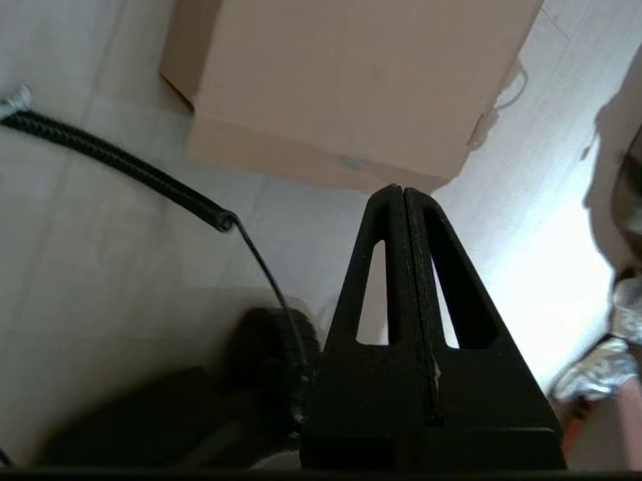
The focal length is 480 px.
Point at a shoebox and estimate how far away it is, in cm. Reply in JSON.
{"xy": [361, 56], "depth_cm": 43.0}
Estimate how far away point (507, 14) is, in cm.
49.4
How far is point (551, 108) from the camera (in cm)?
84.9
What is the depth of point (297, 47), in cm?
39.9
